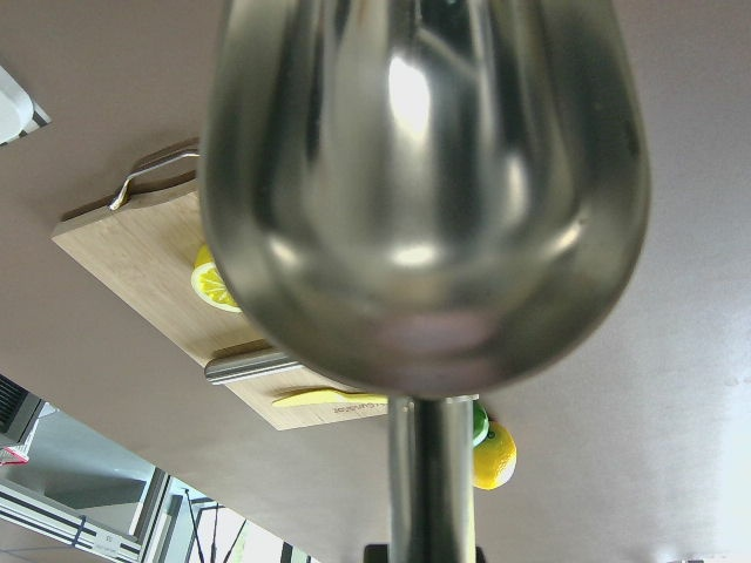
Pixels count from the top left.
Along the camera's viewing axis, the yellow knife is 547 mm out.
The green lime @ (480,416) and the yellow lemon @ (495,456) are 52 mm apart.
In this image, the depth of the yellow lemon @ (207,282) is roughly 401 mm.
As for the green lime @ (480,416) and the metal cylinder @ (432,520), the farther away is the green lime.
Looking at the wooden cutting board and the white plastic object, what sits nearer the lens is the white plastic object.
